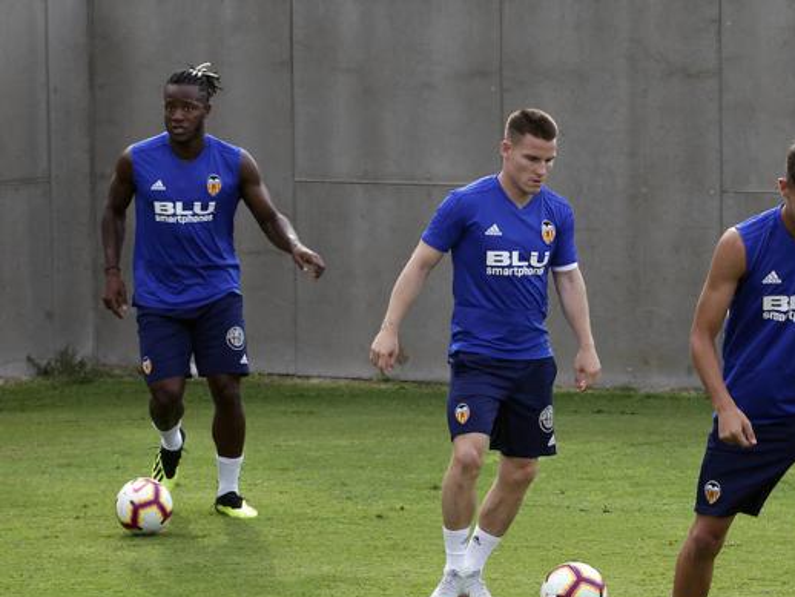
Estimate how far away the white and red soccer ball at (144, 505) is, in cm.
1943.7
